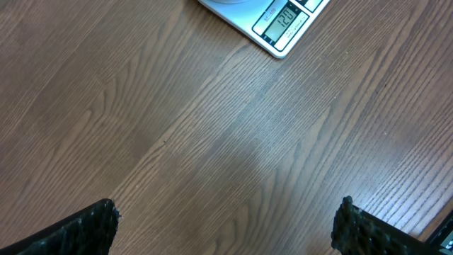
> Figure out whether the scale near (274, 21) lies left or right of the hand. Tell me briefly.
Hmm, right.
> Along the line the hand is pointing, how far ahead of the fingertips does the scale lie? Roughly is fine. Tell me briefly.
Around 29 cm forward.
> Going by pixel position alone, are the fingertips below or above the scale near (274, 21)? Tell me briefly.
The fingertips appear below the scale near (274, 21) in the picture.
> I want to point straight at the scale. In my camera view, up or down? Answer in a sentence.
Shift up, then it points at the scale.
